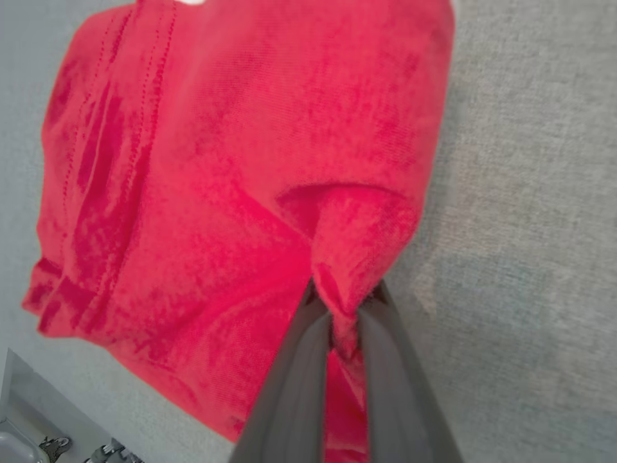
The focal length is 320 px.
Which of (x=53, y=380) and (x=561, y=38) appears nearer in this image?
(x=561, y=38)

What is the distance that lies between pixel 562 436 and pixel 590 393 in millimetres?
19

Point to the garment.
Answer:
(231,161)

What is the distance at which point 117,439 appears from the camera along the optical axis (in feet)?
0.683

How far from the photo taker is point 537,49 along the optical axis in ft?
0.368

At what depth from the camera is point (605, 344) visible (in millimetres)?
97

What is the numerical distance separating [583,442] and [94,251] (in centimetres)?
21.9

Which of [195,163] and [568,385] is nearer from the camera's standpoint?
[568,385]

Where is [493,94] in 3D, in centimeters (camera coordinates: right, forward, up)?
(7.2, 11.7, 5.3)

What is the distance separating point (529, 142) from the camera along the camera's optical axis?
11.0cm

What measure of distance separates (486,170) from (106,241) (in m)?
0.176

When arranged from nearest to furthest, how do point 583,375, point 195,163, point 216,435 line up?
point 583,375 → point 195,163 → point 216,435

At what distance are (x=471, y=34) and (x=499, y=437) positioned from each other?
6.17 inches

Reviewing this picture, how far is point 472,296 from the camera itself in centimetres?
11.5

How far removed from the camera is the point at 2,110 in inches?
10.84

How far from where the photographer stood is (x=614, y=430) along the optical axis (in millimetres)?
95

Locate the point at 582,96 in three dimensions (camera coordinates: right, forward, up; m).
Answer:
(0.099, 0.105, 0.049)

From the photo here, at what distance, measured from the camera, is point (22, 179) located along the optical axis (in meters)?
0.250
